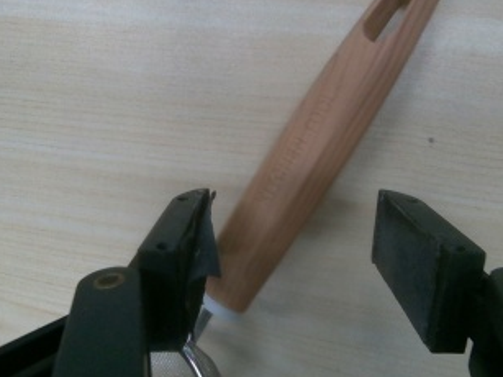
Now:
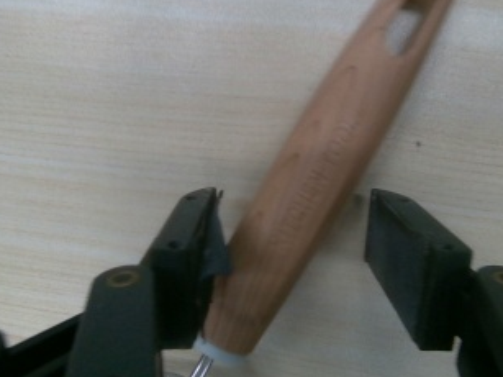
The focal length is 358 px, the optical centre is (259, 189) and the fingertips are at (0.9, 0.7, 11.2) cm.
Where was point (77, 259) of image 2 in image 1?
[116, 244]
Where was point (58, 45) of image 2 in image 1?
[108, 51]
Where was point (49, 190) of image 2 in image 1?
[94, 180]
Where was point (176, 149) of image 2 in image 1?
[209, 144]
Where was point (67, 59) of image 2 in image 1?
[116, 64]
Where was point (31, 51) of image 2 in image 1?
[84, 57]
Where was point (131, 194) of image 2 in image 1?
[168, 184]
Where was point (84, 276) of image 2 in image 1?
[122, 258]
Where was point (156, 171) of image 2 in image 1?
[192, 163]
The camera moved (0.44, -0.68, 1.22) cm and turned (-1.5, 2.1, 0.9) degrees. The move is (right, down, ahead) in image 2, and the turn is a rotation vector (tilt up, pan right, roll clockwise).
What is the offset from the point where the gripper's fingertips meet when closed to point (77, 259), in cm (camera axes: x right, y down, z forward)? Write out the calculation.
In image 1: (116, 244)
Lens distortion: small
Corrected for the turn = (116, 244) rotated by (1.5, -2.1, -0.9) degrees = (102, 238)
Disparity in x = 102 - 77 = 25 px
Pixels from centre = 102 - 259 = -157 px
Depth = (focal length * move right - pixels from centre * move ahead) / disparity = (358 * 0.44 - (-157) * 1.22) / 25 = (157.52 - (-191.54)) / 25 = 349.06 / 25 = 14.0 cm
Right of the camera = (x - centre x) * depth / focal length = (77 - 259) * 14.0 / 358 = -7.1 cm
Down from the camera = (y - centre y) * depth / focal length = (259 - 189) * 14.0 / 358 = 2.7 cm
Offset = (right, down, depth) - fingertips = (-7.1, 2.7, 14.0) - (0.9, 0.7, 11.2) = (-8.0, 2.0, 2.8) cm
Between the fingers? no
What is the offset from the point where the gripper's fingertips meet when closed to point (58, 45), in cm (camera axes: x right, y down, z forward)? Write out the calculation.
In image 1: (108, 51)
Lens distortion: small
Corrected for the turn = (108, 51) rotated by (1.5, -2.1, -0.9) degrees = (88, 40)
Disparity in x = 88 - 58 = 30 px
Pixels from centre = 88 - 259 = -171 px
Depth = (focal length * move right - pixels from centre * move ahead) / disparity = (358 * 0.44 - (-171) * 1.22) / 30 = (157.52 - (-208.62)) / 30 = 366.14 / 30 = 12.2 cm
Right of the camera ≈ -7.0 cm
Down from the camera ≈ -5.0 cm
Offset = (right, down, depth) - fingertips = (-7.0, -5.0, 12.2) - (0.9, 0.7, 11.2) = (-7.9, -5.7, 1.0) cm
Between the fingers? no
